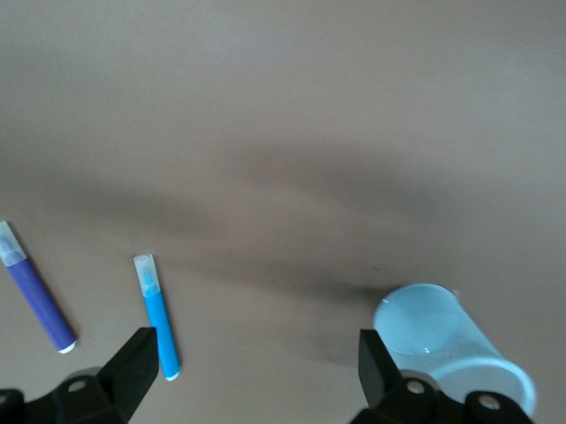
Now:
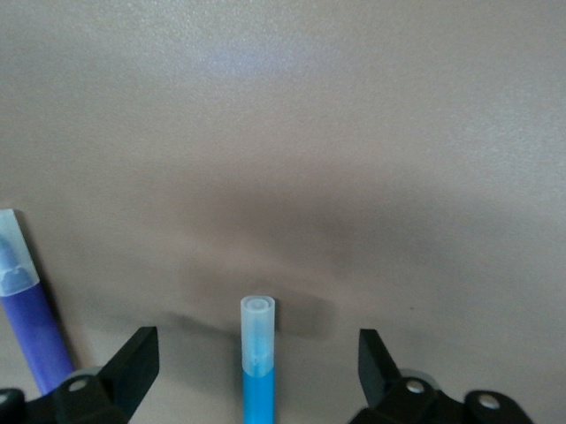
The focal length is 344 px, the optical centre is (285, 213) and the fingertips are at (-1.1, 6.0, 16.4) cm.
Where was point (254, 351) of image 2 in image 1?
[145, 283]
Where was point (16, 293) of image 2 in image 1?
[14, 264]
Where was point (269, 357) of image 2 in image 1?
[155, 285]
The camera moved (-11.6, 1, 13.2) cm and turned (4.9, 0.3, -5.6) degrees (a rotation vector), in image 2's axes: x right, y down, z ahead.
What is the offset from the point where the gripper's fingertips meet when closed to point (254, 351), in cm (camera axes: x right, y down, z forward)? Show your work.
In image 1: (145, 283)
Lens distortion: small
Corrected for the turn = (145, 283) rotated by (-4.9, -0.3, 5.6) degrees = (132, 300)
Shift in x = 132 - 254 = -122 px
Pixels from centre = 132 - 285 = -153 px
Depth = (focal length * move right - pixels from centre * move ahead) / shift = (344 * (-11.6) - (-153) * 13.2) / (-122) = (-3990.4 - (-2019.6)) / (-122) = -1970.8 / (-122) = 16.2 cm
Right of the camera = (x - centre x) * depth / focal length = (254 - 285) * 16.2 / 344 = -1.5 cm
Down from the camera = (y - centre y) * depth / focal length = (351 - 213) * 16.2 / 344 = 6.5 cm
From the fingertips = (right, down, depth) - fingertips = (-1.5, 6.5, 16.2) - (-1.1, 6.0, 16.4) = (-0.4, 0.5, -0.2) cm
Between the fingers? yes
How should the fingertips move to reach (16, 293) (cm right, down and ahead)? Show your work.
In image 1: (14, 264)
Lens distortion: small
Corrected for the turn = (14, 264) rotated by (-4.9, -0.3, 5.6) degrees = (2, 267)
Shift in y = 267 - 293 = -26 px
Pixels from centre = 267 - 213 = 54 px
Depth = (focal length * move down - pixels from centre * move ahead) / shift = (344 * 1 - 54 * 13.2) / (-26) = (344 - 712.8) / (-26) = -368.8 / (-26) = 14.2 cm
Right of the camera ~ -11.3 cm
Down from the camera ~ 3.4 cm
From the fingertips = (right, down, depth) - fingertips = (-11.3, 3.4, 14.2) - (-1.1, 6.0, 16.4) = (-10.2, -2.6, -2.2) cm
Between the fingers? no
